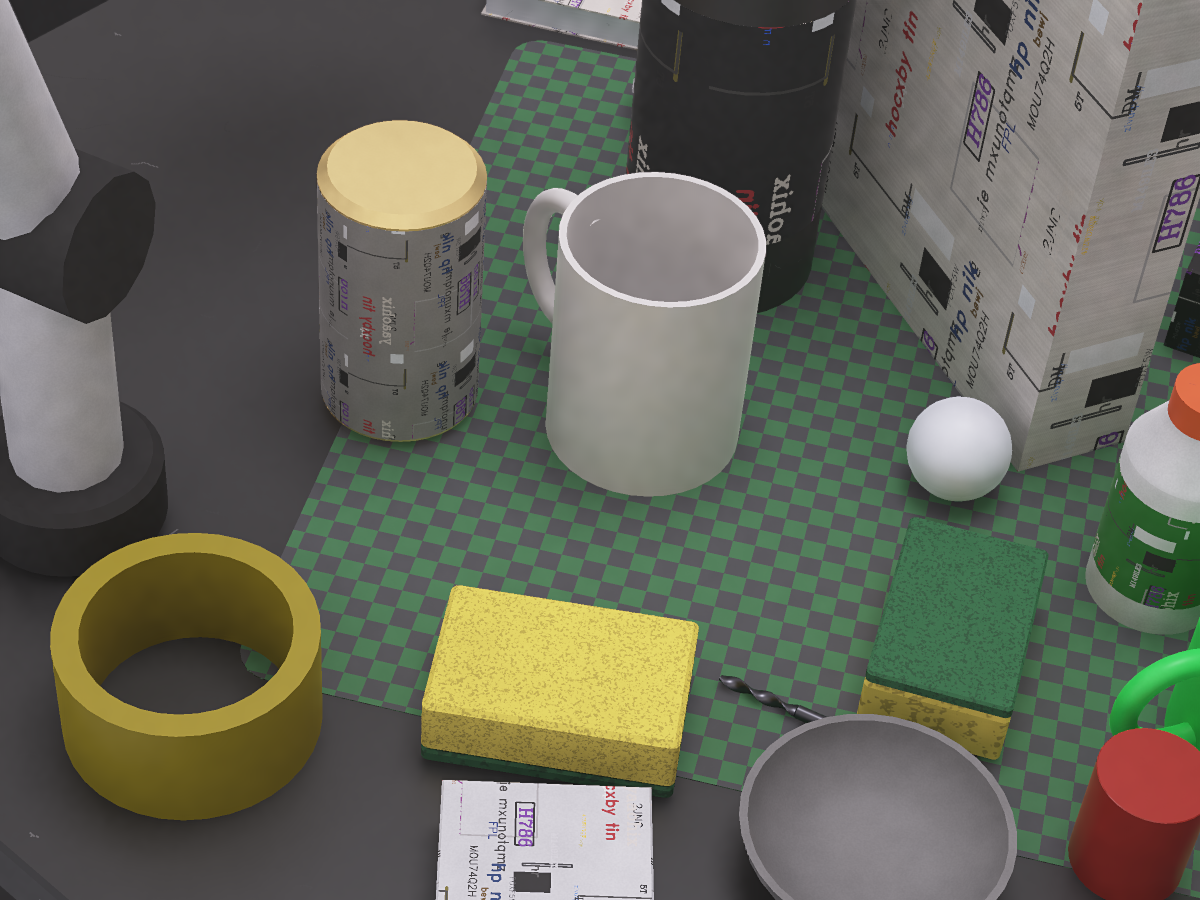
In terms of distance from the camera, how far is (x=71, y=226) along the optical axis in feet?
2.748

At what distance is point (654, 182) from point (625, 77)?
0.753 ft

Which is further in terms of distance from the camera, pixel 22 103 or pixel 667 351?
pixel 667 351

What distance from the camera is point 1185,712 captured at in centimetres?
91.3

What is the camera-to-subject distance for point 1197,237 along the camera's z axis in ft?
3.770

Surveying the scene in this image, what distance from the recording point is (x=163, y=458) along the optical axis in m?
0.962

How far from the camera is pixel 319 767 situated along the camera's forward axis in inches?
35.44

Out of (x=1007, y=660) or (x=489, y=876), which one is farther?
(x=1007, y=660)

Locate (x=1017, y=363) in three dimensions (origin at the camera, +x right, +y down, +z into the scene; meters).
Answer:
(0.171, -0.035, 1.009)

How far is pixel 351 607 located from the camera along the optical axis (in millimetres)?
955

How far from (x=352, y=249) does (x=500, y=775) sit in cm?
21.0

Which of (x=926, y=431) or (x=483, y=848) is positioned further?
(x=926, y=431)

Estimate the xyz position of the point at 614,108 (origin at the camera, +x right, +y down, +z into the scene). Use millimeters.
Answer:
(7, -165, 1189)

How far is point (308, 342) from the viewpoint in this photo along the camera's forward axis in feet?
3.476

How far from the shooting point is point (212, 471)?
100.2cm

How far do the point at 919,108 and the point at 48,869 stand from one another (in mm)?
470

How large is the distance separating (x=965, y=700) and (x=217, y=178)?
0.443m
